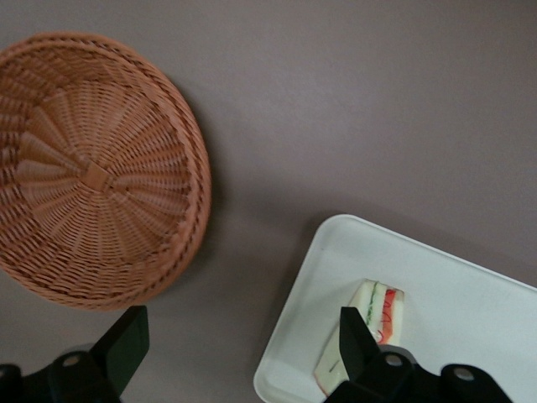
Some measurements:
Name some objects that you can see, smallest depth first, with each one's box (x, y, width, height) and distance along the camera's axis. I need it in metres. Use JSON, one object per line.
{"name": "sandwich", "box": [314, 280, 90, 115], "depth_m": 0.361}
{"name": "white plastic tray", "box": [254, 215, 283, 188], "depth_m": 0.374}
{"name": "brown wicker basket", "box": [0, 32, 211, 278], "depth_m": 0.379}

